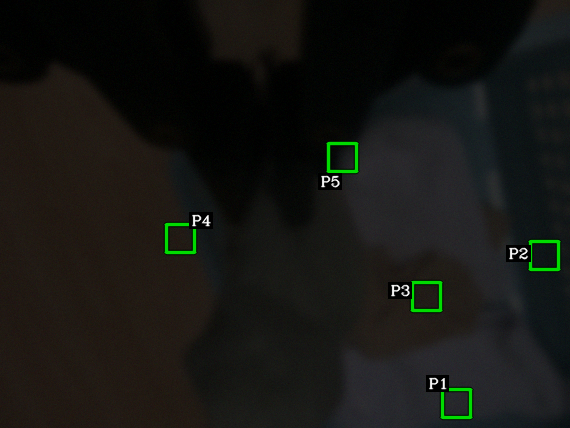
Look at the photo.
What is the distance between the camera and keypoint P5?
24.7 centimetres.

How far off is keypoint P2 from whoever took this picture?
25.5 centimetres.

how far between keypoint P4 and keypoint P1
24.7 centimetres.

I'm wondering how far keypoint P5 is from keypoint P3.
10.9 centimetres.

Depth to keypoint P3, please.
25.4 centimetres.

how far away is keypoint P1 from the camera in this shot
28.6 centimetres.

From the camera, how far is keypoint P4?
30.5 centimetres.

